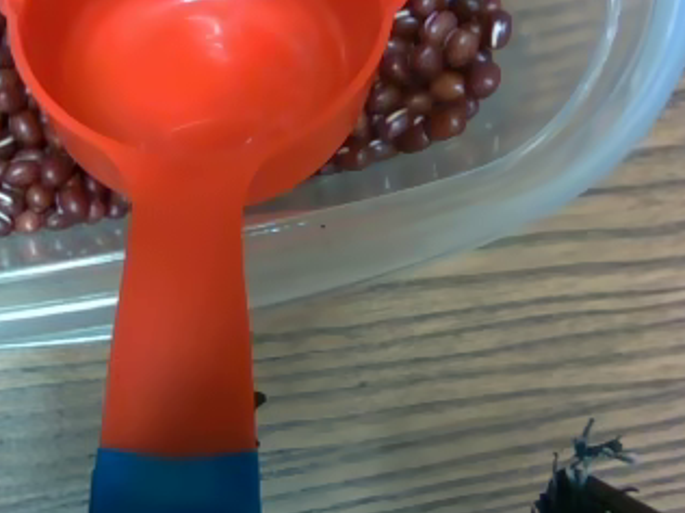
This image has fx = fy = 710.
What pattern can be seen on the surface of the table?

It has a wood grain pattern of dark, wavy streaks on a lighter brown background.

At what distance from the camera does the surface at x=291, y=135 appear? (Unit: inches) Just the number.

4.1

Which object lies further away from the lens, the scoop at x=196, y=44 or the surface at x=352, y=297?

surface at x=352, y=297

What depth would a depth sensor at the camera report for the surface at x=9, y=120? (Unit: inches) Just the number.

5.2

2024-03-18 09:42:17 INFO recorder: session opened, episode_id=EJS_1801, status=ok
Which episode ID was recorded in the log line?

The episode ID in the log line is EJS_1801.

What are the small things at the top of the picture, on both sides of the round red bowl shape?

Small reddish-brown beans

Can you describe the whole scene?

A red scoop with a blue section on its handle rests over a clear plastic container holding small reddish-brown beans. The container sits on a wood-grain surface, and a dark object with frayed strands pokes in at the bottom right.

